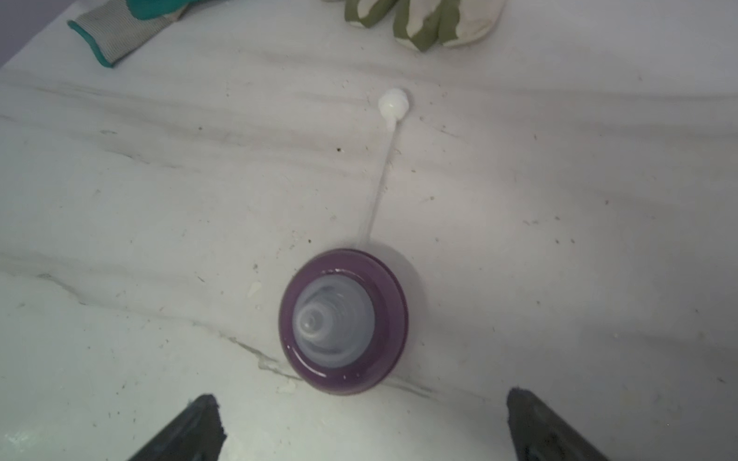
Pixel <362, 263> appears at a camera distance of 16.1 cm.
As for pixel <489, 144> and the collar at <345, 321>, the farther away is pixel <489, 144>.
Taking depth into account, the collar at <345, 321> and pixel <285, 48> are 20.2 cm apart.
From the viewpoint of this photo, pixel <3, 317> is 20.6 cm away.
Of pixel <15, 67> and pixel <285, 48>, the one nearer the lens is pixel <285, 48>.
